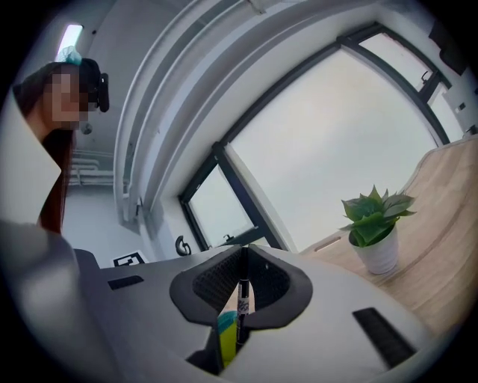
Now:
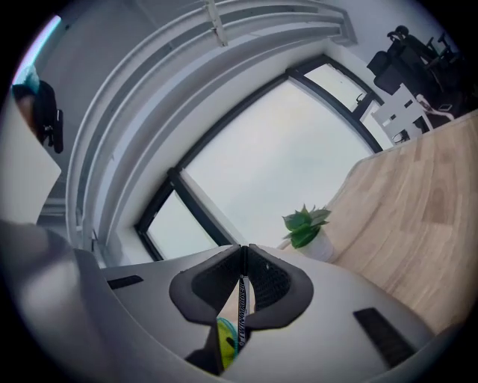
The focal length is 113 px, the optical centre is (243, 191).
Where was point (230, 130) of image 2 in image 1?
[279, 103]
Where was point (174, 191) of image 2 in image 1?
[218, 166]
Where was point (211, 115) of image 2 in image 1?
[257, 86]
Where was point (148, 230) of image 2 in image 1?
[190, 200]
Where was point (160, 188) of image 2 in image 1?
[204, 161]
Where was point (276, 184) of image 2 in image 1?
[331, 167]
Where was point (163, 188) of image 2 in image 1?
[207, 161]
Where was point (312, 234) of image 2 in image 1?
[387, 229]
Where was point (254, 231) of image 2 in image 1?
[296, 218]
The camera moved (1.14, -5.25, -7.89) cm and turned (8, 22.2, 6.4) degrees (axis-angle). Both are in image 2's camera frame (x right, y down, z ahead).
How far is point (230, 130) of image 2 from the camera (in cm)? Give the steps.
Match in image 1: (279, 103)
Lens distortion: too large to triangulate
Depth by eye ~ 99.6 cm
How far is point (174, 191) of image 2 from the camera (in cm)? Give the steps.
Match in image 1: (218, 166)
Lens distortion: too large to triangulate
Depth by eye ~ 101.2 cm
